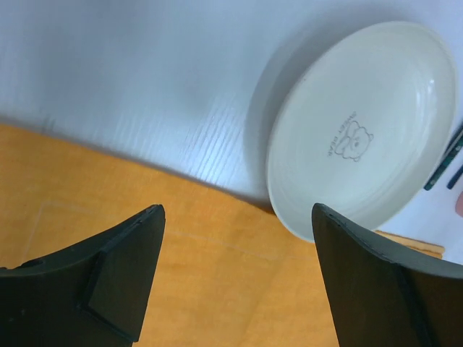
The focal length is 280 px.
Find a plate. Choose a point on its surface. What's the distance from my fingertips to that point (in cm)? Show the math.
Where the fingertips would meet: at (237, 210), depth ≈ 14.9 cm
Plate: at (362, 137), depth ≈ 26.3 cm
Forward = object depth − fingertip depth = 26.3 − 14.9 = 11.4 cm
Right of the fingertips ≈ 11.8 cm
Down from the fingertips ≈ -5.3 cm
Distance = √(forward² + right² + down²) = √(11.4² + 11.8² + (-5.3)²) = 17.2 cm
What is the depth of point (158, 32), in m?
0.170
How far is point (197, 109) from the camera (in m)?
0.198
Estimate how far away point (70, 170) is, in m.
0.185
